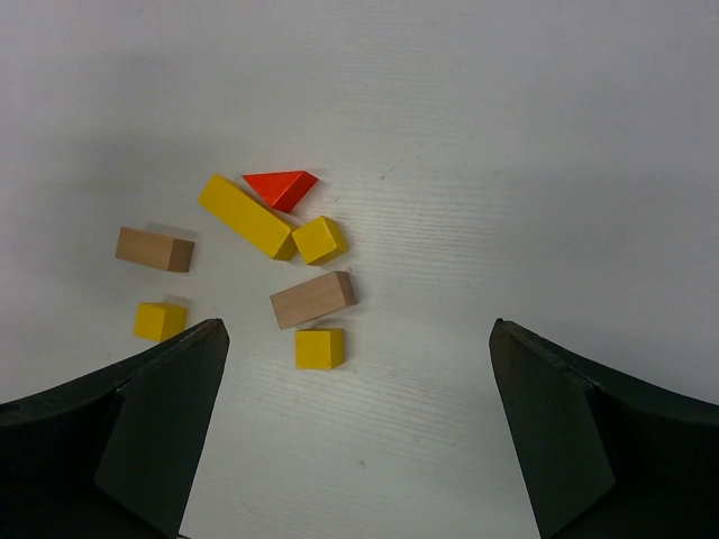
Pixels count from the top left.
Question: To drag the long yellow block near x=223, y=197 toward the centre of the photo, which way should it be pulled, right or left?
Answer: right

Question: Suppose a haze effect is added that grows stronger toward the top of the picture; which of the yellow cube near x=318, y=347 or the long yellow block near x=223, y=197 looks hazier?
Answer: the long yellow block

